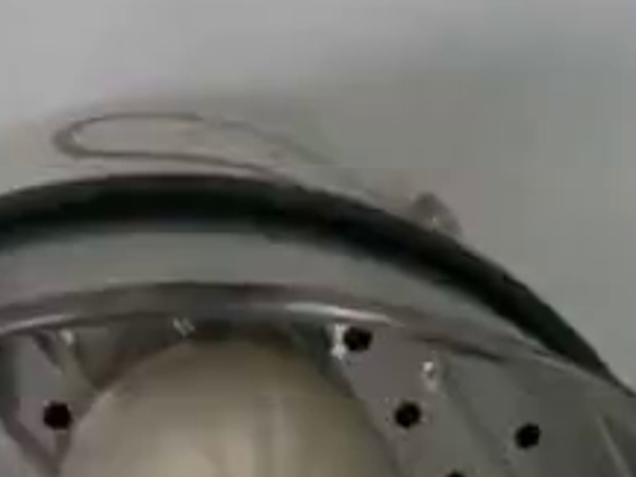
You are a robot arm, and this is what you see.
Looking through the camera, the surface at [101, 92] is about 35 cm away.
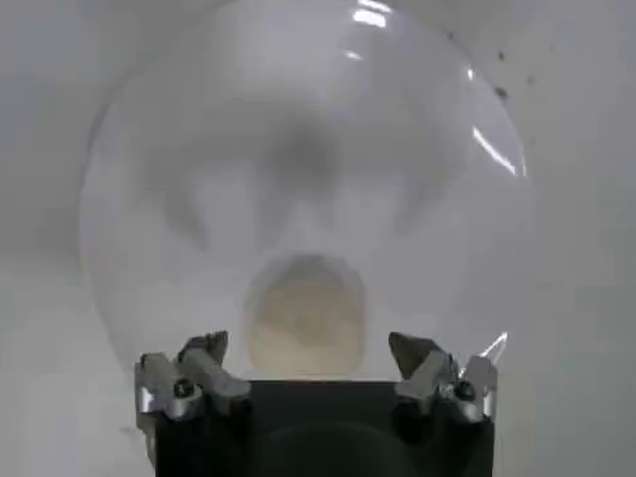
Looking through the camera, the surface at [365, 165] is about 33 cm away.
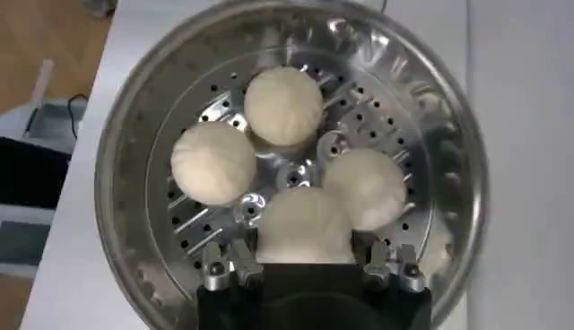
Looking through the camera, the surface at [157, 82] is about 26 cm away.
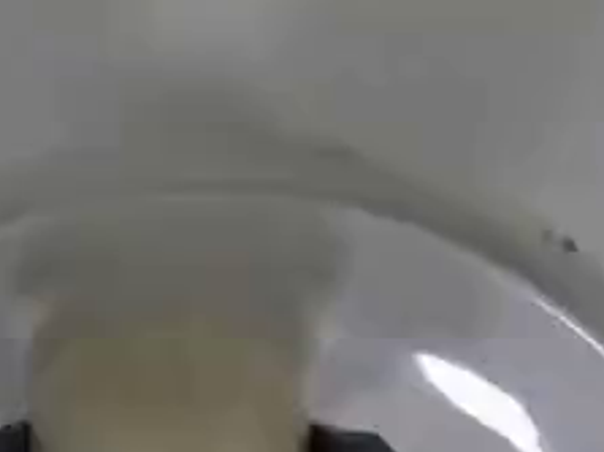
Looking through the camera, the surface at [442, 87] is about 28 cm away.
